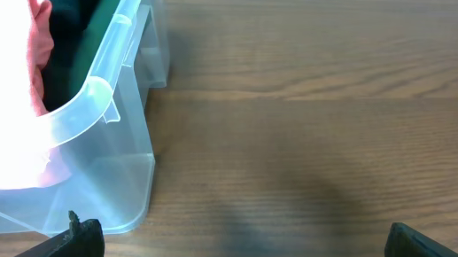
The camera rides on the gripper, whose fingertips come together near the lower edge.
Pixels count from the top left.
does the pink garment located at (11, 161) fall within 29cm of gripper tips
Yes
